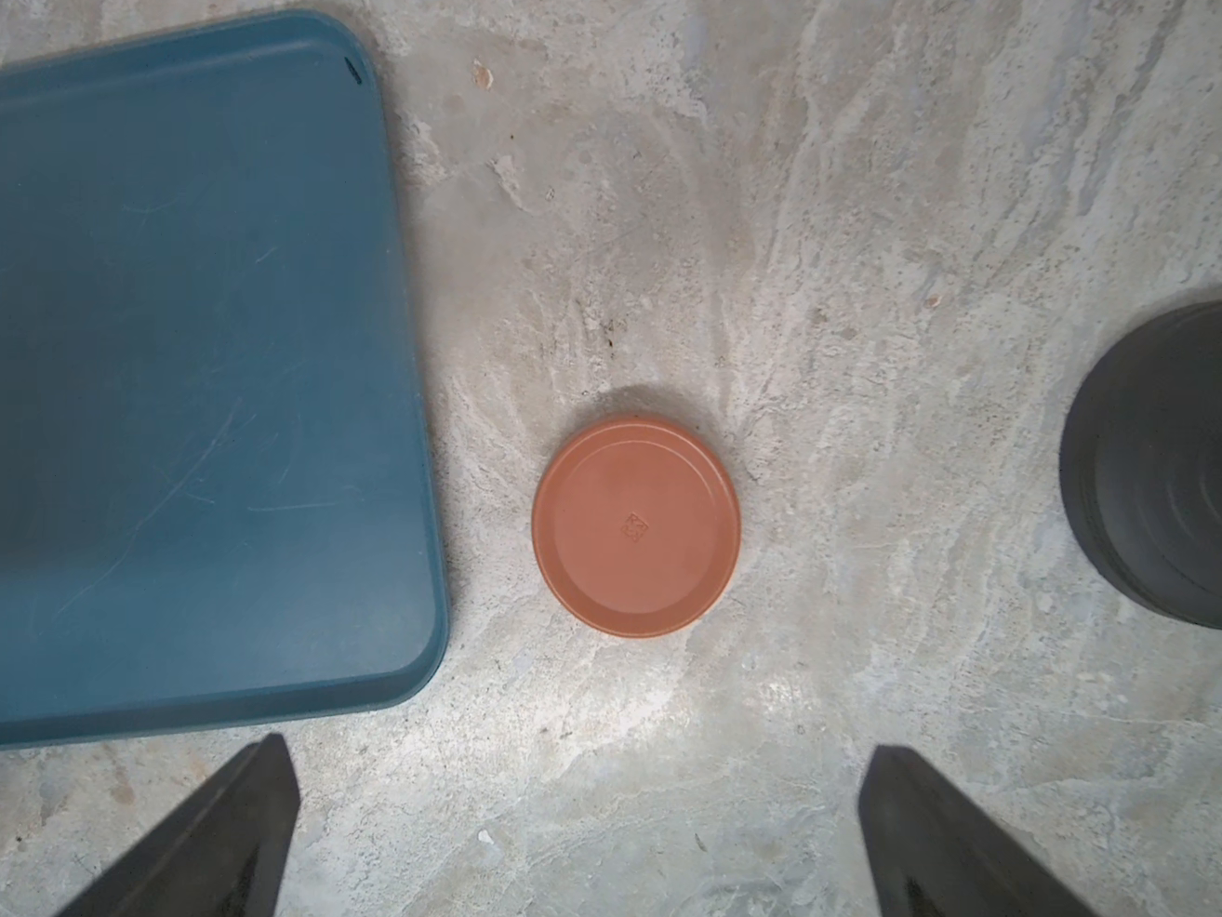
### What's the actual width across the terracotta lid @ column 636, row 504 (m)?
Looks like 0.08 metres.

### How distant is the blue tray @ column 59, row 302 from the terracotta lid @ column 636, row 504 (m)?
roughly 0.27 metres

